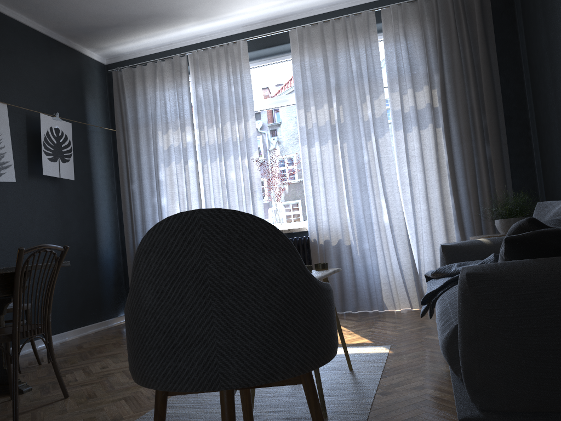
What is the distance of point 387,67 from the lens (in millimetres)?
4506

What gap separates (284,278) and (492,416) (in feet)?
2.06

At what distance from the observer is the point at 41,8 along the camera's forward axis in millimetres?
4342

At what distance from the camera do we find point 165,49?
17.6 feet

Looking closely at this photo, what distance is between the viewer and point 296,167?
513 cm

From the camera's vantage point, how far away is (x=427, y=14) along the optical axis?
4400 mm

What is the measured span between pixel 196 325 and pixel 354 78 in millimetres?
3820

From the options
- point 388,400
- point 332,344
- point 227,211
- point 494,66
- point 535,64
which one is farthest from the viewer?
point 494,66

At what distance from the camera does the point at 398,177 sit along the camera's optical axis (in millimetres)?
4458

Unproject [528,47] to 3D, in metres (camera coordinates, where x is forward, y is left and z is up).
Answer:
(4.06, -2.07, 1.43)

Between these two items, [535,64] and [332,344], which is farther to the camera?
[535,64]

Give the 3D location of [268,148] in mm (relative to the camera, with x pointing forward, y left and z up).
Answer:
(4770, 116, 681)

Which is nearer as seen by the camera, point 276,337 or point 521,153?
point 276,337

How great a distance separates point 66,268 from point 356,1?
3.81 metres

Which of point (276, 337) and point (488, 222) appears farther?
point (488, 222)

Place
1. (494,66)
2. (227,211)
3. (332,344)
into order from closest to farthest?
(227,211) → (332,344) → (494,66)

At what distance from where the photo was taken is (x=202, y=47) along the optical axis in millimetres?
5245

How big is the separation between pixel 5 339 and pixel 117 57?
403 centimetres

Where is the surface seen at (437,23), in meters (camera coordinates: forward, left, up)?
(4.33, -1.40, 1.74)

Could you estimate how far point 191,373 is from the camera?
122 centimetres

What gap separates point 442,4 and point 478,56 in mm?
584

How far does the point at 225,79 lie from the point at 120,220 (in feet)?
6.49

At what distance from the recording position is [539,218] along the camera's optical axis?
8.94 ft
